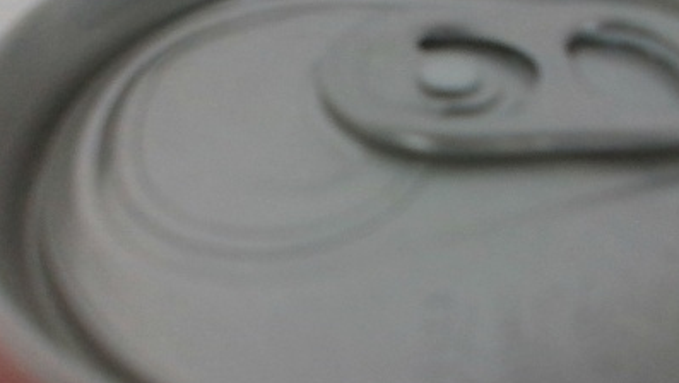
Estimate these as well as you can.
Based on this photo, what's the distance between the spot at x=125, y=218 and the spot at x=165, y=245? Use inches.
0.6 inches
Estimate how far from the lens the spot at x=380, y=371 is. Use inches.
8.2 inches
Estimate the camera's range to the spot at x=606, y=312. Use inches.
8.7 inches
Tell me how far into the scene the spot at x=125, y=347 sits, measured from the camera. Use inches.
8.4 inches
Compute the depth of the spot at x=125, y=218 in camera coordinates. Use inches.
9.2 inches
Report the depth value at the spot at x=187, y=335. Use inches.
8.4 inches
